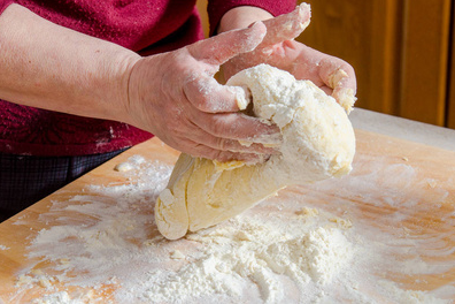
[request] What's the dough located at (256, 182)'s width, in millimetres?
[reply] 131 mm
